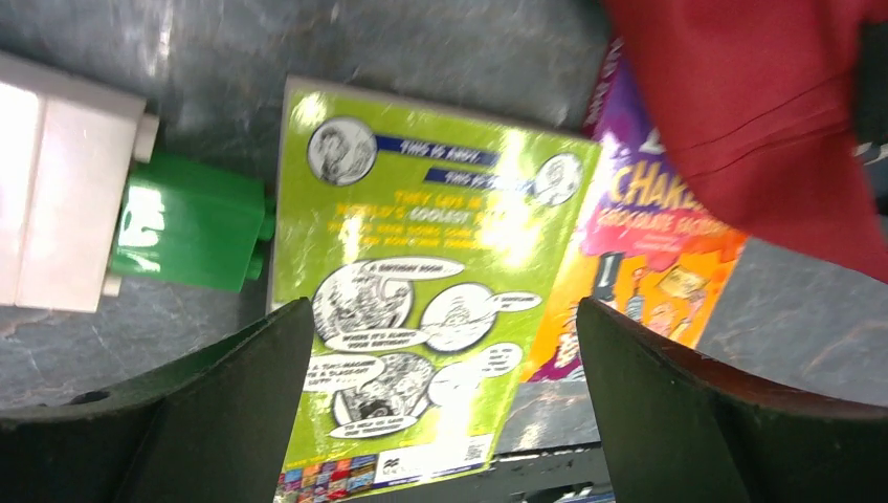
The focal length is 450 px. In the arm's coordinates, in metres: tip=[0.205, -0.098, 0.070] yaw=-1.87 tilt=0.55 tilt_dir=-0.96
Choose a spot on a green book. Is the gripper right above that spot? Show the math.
Green book: pixel (429, 193)
Going straight down, the gripper lands at: (412, 260)
Offset right in the picture ≈ 0.007 m
Offset up in the picture ≈ 0.027 m
Picture right, in the arm's axes = (cos(yaw), sin(yaw)) = (cos(-1.87), sin(-1.87)) = (-0.295, -0.956)
Picture up, in the arm's axes = (-sin(yaw), cos(yaw)) = (0.956, -0.295)
Move = offset right × picture right + offset up × picture up = 0.007 × (-0.295, -0.956) + 0.027 × (0.956, -0.295) = (0.024, -0.015) m
Goal = tip + move = (0.205, -0.098) + (0.024, -0.015) = (0.229, -0.113) m
Distance to move = √(0.024² + (-0.015)²) = 0.028 m
Lined up (within 0.02 m)? 0.028 ≥ 0.02, so no
